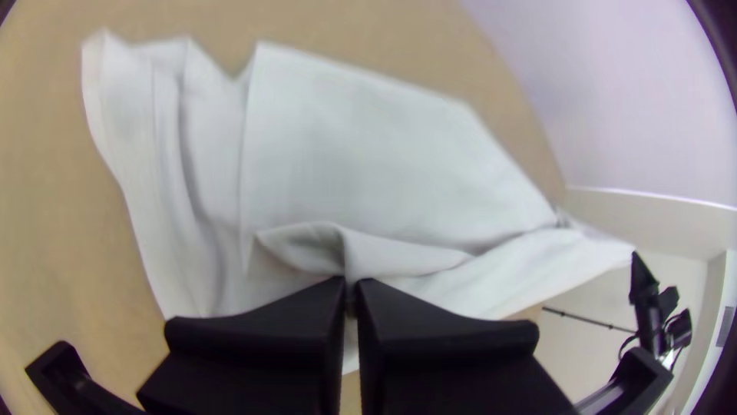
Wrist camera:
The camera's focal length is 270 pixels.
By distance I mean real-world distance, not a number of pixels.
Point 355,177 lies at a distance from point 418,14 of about 21.3 cm.
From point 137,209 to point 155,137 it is 4.3 cm.
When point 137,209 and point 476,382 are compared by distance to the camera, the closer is point 476,382.
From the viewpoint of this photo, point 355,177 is 19.3 cm away.
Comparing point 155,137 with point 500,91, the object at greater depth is point 500,91.
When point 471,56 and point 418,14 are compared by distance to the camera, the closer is point 418,14.
